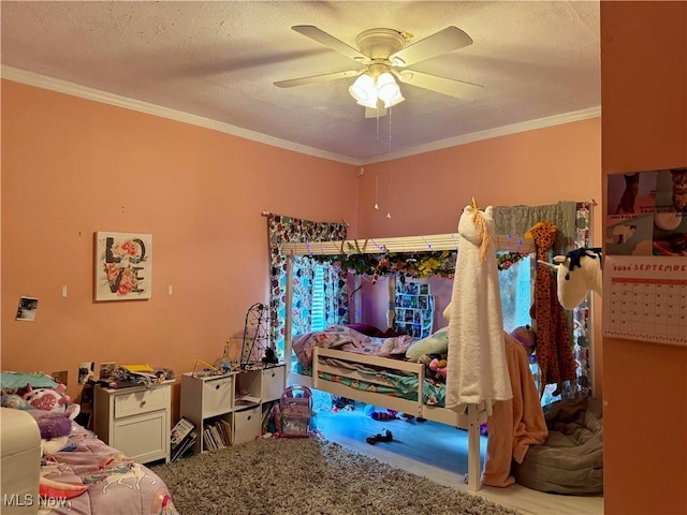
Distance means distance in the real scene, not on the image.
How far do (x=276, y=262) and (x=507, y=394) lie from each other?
2.40m

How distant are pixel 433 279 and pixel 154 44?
10.5 feet

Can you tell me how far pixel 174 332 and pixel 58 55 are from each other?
6.83ft

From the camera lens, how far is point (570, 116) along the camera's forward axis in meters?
3.84

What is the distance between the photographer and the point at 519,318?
4012 millimetres

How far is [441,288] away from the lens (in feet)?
15.5

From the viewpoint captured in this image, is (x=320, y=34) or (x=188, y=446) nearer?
(x=320, y=34)

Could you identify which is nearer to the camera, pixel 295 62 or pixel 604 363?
pixel 604 363

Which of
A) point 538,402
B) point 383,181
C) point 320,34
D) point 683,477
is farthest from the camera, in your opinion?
point 383,181

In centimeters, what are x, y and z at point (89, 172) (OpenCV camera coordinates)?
(-180, -61, 343)

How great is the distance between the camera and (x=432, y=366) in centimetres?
329

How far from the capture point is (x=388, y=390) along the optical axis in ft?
11.6

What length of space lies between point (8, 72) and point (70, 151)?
1.88ft

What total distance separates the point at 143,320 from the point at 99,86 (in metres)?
1.71

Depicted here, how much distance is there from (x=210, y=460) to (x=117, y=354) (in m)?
1.03

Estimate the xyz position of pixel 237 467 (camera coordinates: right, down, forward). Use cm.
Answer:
(-73, 145, 335)

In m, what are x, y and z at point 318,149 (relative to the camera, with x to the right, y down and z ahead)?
(-0.26, -1.12, 5.03)

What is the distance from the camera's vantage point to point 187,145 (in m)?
3.97

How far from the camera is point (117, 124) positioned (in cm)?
357

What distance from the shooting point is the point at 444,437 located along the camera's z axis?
13.4 feet

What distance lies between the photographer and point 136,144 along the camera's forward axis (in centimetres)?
368

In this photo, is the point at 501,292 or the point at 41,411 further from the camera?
the point at 501,292

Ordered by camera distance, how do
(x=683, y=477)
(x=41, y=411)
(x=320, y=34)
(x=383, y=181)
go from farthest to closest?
1. (x=383, y=181)
2. (x=41, y=411)
3. (x=320, y=34)
4. (x=683, y=477)
